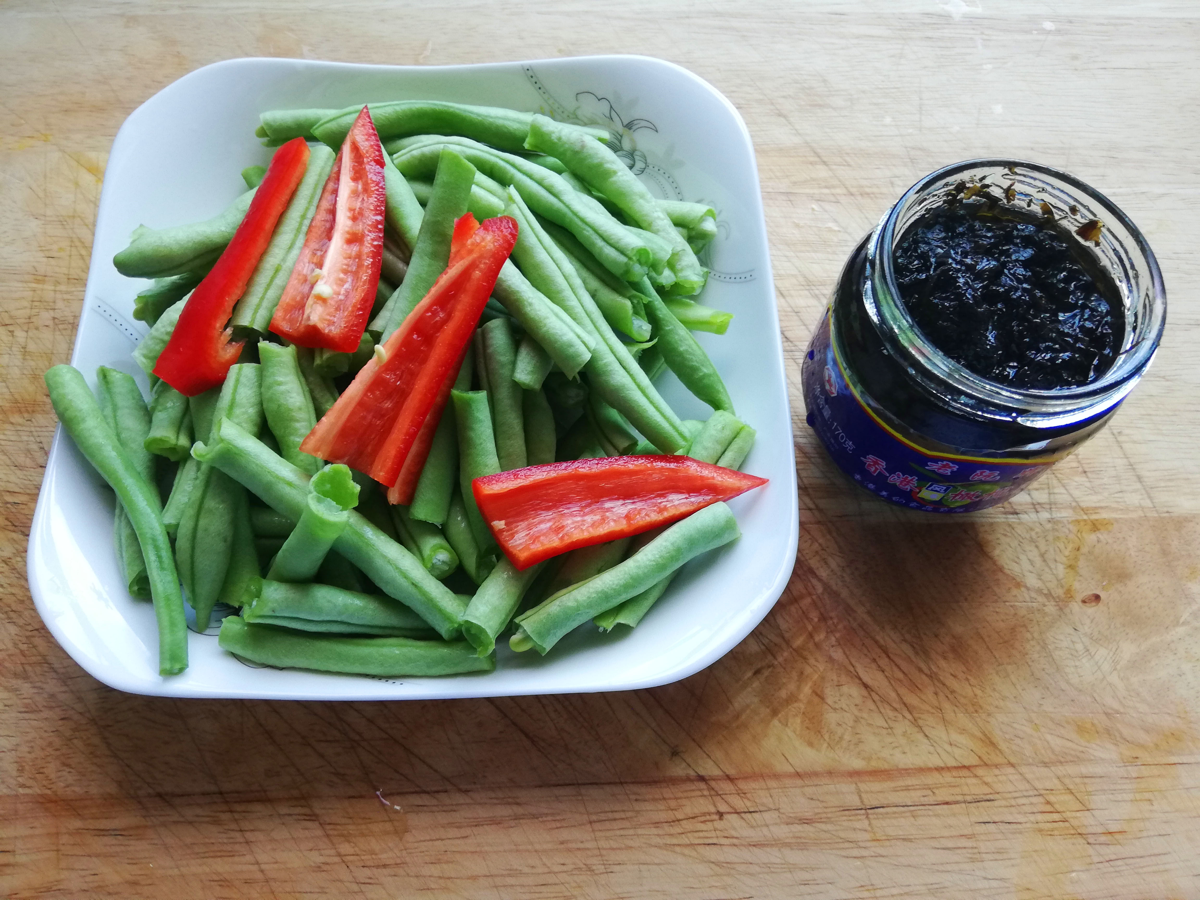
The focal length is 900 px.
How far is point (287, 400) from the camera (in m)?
0.22
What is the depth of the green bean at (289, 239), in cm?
23.5
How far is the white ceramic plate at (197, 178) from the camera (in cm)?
24.5
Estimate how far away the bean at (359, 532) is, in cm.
21.5
